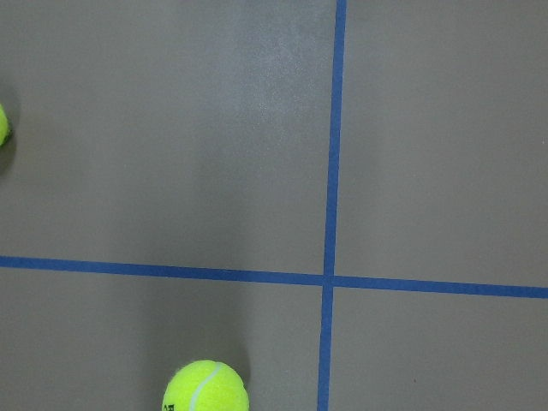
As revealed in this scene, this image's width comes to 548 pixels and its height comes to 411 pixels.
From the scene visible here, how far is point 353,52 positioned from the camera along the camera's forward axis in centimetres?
39.4

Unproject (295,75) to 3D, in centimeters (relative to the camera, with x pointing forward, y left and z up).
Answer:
(39.1, -2.1, 12.7)

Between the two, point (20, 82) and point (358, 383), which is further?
point (20, 82)

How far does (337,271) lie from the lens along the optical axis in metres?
0.369

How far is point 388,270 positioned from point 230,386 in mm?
173

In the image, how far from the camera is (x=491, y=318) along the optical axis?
1.195 ft

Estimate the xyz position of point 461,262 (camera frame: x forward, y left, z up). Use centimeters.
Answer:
(37.1, -17.6, -5.5)

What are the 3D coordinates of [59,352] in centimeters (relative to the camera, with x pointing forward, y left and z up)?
(35.9, 19.6, -13.5)

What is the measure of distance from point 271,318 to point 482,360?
0.197m

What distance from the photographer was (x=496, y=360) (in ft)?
1.182

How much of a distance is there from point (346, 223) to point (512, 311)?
0.173 meters

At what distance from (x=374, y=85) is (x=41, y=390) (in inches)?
16.64

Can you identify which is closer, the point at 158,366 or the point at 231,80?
the point at 158,366

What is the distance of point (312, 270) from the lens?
0.369m

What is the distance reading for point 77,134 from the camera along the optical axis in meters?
0.382

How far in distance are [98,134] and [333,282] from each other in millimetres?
266

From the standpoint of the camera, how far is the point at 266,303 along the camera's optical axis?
1.198 feet

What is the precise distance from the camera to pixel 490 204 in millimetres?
377

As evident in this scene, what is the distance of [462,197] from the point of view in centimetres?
37.8

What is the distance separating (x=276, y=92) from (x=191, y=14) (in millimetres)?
119
